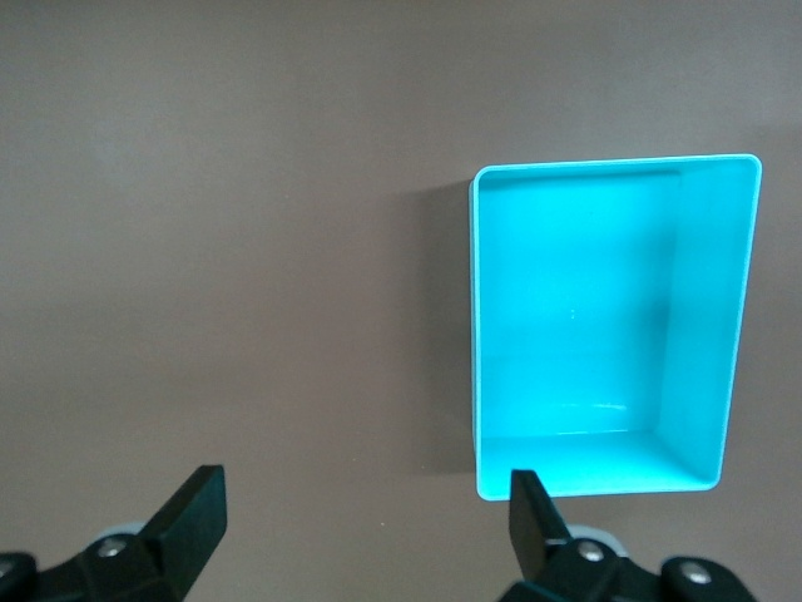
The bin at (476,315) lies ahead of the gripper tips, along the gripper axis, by 27.5 cm.
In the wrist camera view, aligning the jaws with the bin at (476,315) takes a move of 7.9 cm to the right and 1.7 cm up.
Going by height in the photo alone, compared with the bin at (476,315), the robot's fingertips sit lower.
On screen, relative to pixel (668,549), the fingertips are higher.
